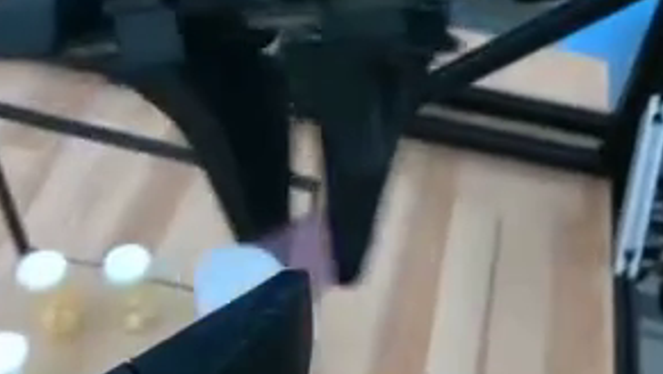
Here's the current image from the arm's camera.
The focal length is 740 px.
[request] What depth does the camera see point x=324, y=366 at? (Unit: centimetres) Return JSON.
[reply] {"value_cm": 53.8}
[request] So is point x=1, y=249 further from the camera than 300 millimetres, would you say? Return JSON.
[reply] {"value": true}
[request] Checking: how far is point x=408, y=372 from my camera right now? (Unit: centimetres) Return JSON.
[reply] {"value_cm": 53.4}
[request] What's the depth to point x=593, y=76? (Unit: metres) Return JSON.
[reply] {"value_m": 0.772}
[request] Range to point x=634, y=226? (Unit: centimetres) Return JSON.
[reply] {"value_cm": 60.0}
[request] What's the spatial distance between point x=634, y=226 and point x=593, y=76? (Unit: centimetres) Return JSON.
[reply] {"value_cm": 23.3}
